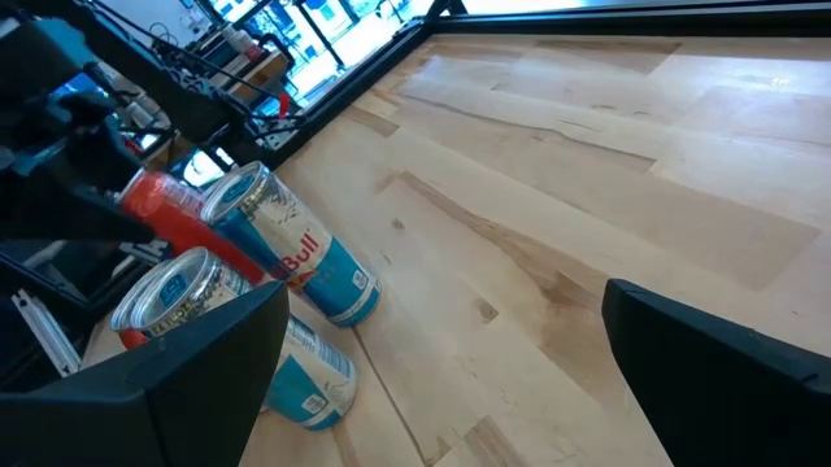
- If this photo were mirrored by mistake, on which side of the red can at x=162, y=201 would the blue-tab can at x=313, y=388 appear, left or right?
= left
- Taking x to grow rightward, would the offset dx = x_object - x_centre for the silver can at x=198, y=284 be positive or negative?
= negative
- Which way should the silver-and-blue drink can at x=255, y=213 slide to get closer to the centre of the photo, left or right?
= right
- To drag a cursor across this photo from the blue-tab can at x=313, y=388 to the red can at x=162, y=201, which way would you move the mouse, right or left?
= left
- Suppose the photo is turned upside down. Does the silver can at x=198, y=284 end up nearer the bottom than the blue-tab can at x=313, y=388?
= yes
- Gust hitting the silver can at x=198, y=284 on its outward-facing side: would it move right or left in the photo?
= right
